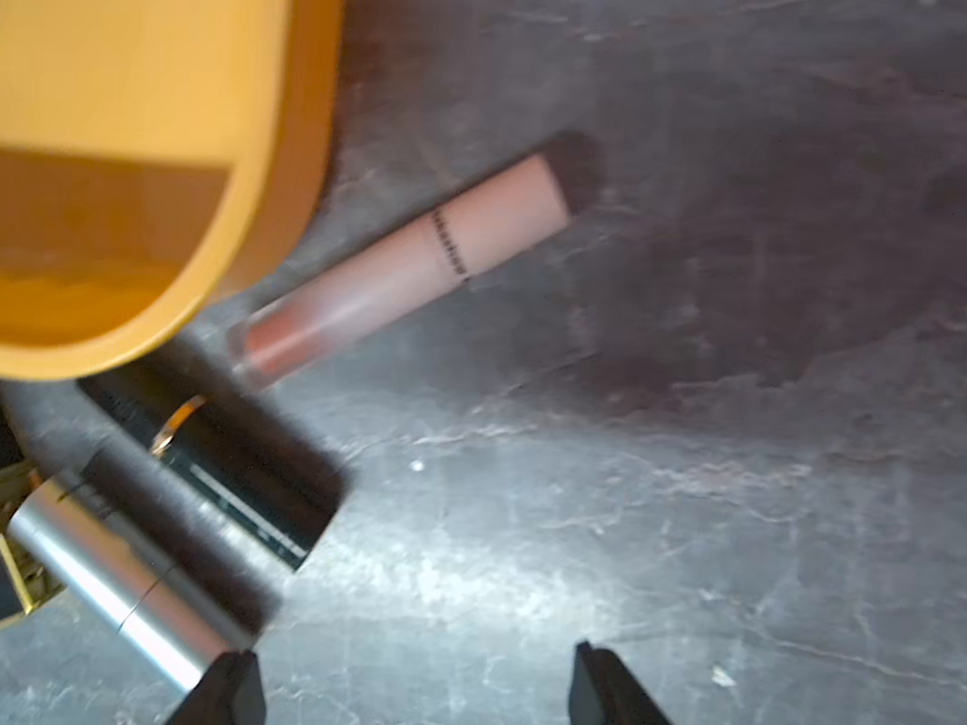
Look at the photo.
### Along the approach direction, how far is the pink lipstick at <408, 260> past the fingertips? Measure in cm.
7.9 cm.

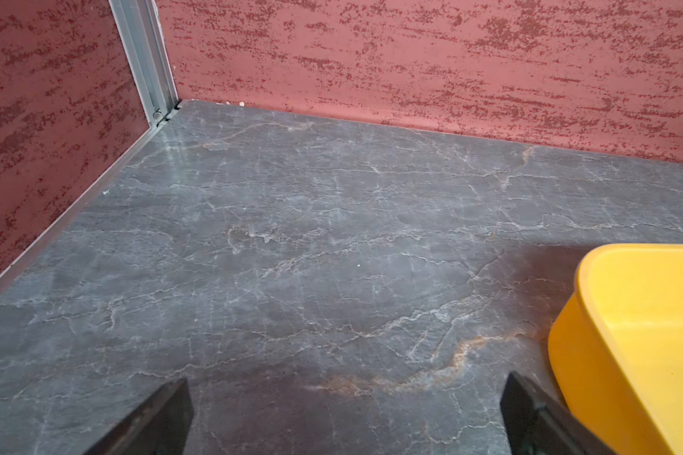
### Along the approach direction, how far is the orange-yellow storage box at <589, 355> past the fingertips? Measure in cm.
5.5 cm.

